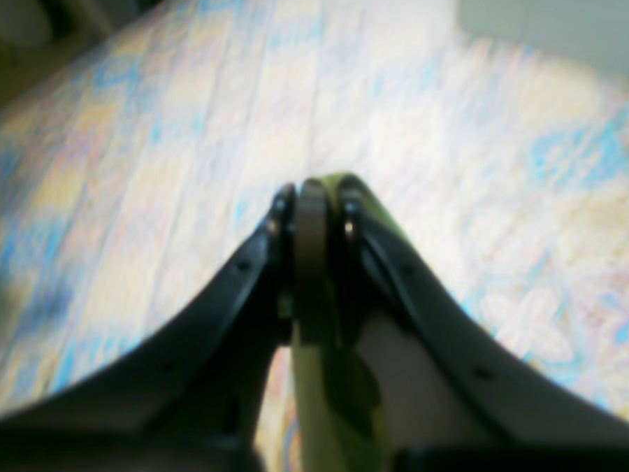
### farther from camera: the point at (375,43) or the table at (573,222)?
The point at (375,43).

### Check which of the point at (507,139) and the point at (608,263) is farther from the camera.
The point at (507,139).

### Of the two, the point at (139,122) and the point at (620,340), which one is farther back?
The point at (139,122).

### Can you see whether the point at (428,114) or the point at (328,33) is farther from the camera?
The point at (328,33).

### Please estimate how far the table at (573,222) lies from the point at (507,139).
Roughly 126 millimetres.

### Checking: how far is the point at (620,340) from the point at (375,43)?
Roughly 504 millimetres.

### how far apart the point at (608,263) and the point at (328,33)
Roughly 529 millimetres.

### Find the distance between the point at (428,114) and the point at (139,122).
Roughly 460 millimetres.

